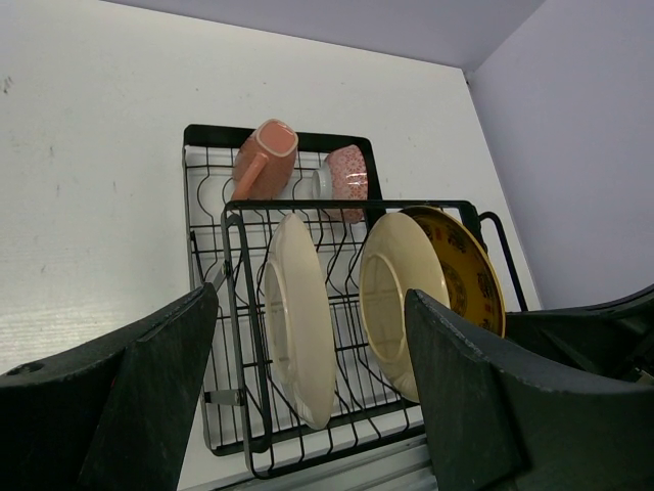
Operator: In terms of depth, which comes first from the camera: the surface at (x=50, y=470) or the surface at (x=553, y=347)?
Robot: The surface at (x=50, y=470), by the look of it.
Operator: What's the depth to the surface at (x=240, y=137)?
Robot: Maybe 57.2 cm.
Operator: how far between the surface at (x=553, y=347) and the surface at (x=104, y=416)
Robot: I'd say 28.5 cm.
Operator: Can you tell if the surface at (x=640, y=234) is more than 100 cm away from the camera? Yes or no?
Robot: No
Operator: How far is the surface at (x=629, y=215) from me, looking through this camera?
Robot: It's about 67.8 cm away.
